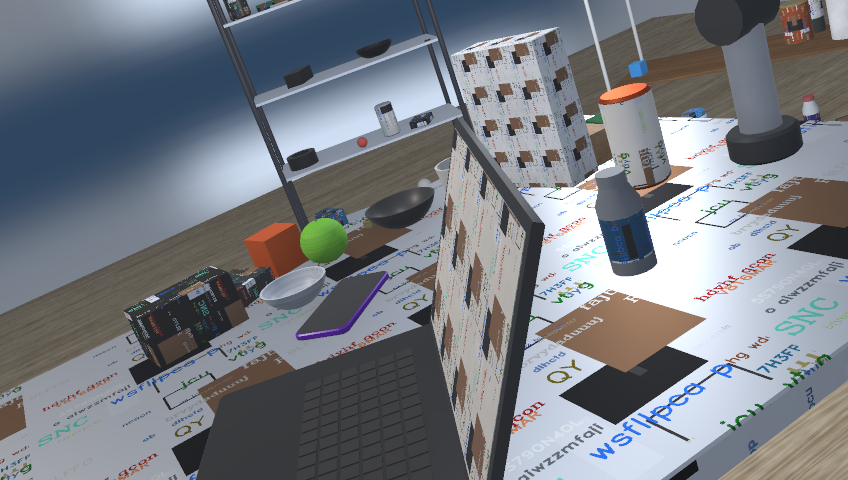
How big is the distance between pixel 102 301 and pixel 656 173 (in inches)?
162.32

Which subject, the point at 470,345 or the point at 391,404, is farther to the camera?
the point at 391,404

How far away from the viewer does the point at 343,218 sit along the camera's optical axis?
10.602ft

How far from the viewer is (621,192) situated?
0.813 m

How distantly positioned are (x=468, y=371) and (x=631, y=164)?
51.2cm

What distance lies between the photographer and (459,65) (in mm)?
1195

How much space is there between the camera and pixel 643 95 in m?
1.007

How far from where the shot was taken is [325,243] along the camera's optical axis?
3.800 ft

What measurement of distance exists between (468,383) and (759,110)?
22.72 inches

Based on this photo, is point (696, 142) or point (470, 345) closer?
point (470, 345)

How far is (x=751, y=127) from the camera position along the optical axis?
99.4 centimetres

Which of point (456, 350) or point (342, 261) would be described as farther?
point (342, 261)

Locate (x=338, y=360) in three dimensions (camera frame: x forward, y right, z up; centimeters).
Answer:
(85.3, -8.8, -12.4)

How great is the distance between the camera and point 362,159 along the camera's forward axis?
572.1 centimetres

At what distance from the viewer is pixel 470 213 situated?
0.668 meters

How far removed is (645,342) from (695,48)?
520.2 cm

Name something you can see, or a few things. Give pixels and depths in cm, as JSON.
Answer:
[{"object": "can", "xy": [635, 134], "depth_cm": 101.9}, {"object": "bowl", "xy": [400, 205], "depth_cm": 128.6}]

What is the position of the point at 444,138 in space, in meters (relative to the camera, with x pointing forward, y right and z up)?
(5.482, 0.135, 0.670)
